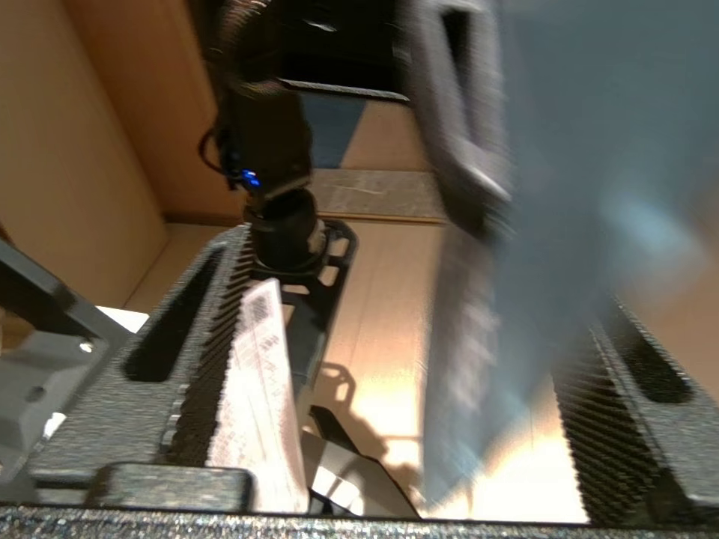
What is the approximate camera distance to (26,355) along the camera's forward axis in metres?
0.21

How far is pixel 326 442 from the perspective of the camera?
28.37 inches

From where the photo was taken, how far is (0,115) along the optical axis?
3.156 ft

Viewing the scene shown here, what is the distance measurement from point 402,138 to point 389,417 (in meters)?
1.09

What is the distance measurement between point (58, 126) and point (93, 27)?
246 mm

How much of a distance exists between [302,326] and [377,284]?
2.583ft

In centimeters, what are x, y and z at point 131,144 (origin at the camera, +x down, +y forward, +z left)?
(-34.9, 131.8, 63.6)

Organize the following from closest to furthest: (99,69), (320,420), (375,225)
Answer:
(320,420) < (99,69) < (375,225)

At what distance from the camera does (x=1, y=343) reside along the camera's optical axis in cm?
121.2

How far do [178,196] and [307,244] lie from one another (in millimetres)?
1052

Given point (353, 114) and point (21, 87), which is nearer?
point (21, 87)

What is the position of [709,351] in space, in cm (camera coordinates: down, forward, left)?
(10.0, 59.7, -42.6)

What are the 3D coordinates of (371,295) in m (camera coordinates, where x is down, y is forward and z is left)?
(0.068, 1.284, -0.030)

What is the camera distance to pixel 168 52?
1121 millimetres

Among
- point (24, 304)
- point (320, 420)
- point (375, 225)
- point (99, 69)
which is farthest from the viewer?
point (375, 225)

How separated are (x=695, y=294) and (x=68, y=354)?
71.1cm

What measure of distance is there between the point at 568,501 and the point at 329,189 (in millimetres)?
1106

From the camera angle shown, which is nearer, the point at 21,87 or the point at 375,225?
the point at 21,87

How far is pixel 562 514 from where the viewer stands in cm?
88.0

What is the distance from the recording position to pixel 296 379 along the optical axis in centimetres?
48.6

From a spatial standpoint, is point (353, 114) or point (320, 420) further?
point (353, 114)

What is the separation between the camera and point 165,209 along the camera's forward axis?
1.50 m

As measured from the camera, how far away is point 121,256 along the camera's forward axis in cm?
131.0
